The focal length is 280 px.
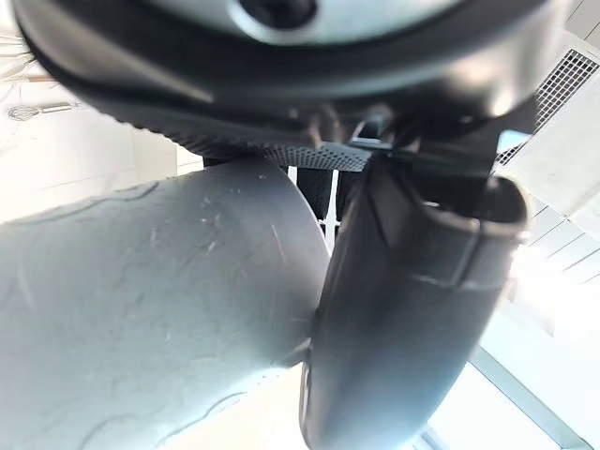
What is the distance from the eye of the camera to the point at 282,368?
7.9 centimetres

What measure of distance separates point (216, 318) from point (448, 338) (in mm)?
54

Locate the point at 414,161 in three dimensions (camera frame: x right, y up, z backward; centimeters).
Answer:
(1.8, 1.3, -5.0)

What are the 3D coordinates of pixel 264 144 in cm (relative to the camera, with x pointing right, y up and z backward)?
(-1.2, 2.2, -6.9)

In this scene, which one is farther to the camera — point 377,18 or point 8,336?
point 8,336

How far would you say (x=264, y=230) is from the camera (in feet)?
0.26

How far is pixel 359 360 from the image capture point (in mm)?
65

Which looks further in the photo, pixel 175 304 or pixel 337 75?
pixel 175 304

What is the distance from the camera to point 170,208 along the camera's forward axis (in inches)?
2.99

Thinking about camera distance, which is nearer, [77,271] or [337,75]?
[337,75]

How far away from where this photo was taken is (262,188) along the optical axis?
83 mm

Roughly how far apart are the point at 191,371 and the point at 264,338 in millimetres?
19

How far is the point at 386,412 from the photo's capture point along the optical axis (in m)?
0.07

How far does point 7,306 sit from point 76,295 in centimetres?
1.4

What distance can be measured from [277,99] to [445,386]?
71mm

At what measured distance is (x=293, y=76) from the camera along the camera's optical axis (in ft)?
0.16

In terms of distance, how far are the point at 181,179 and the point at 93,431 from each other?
6.5 cm

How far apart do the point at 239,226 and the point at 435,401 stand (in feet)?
0.21

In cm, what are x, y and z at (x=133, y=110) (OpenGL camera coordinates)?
(-3.4, 2.4, -5.4)

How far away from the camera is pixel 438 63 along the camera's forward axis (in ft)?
0.15

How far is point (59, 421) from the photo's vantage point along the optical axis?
6.2 centimetres
